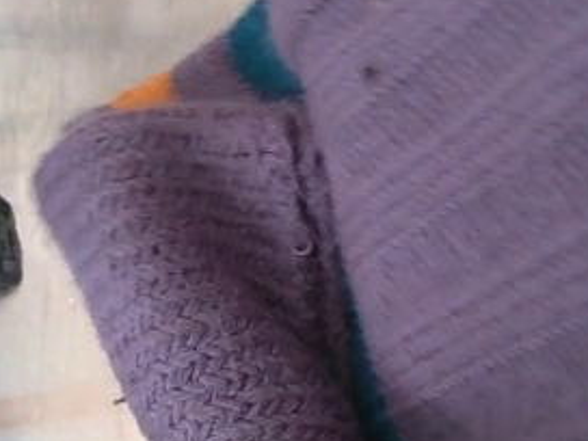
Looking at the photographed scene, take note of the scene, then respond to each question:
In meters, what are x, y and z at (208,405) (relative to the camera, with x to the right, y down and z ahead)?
(-0.008, 0.018, 0.081)

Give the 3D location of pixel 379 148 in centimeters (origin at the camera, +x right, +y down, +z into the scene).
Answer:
(0.8, -0.7, 8.2)

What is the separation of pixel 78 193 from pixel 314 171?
27mm

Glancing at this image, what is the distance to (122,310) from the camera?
0.290 feet

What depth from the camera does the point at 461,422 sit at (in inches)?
2.96

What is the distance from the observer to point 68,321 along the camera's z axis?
0.858 feet

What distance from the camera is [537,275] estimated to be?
69 mm

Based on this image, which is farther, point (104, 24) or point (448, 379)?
point (104, 24)

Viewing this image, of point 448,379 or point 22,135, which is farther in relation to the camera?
point 22,135

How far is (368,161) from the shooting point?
8.3 centimetres

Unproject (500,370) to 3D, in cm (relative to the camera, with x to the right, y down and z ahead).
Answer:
(1.8, 1.3, 7.2)

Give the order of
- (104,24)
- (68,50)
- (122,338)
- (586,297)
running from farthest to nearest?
(68,50) → (104,24) → (122,338) → (586,297)

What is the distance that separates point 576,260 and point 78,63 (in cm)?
18.7

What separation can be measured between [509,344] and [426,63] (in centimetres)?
2.6

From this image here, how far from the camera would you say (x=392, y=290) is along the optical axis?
8.2 cm

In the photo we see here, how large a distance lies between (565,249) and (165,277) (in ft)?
0.132

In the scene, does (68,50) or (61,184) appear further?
(68,50)

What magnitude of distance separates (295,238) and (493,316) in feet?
0.085

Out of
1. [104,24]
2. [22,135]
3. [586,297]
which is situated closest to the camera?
[586,297]

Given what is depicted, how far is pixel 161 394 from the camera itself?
3.30 inches

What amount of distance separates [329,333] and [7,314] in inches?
12.37

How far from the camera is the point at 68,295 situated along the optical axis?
260 millimetres

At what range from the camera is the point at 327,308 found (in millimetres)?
89
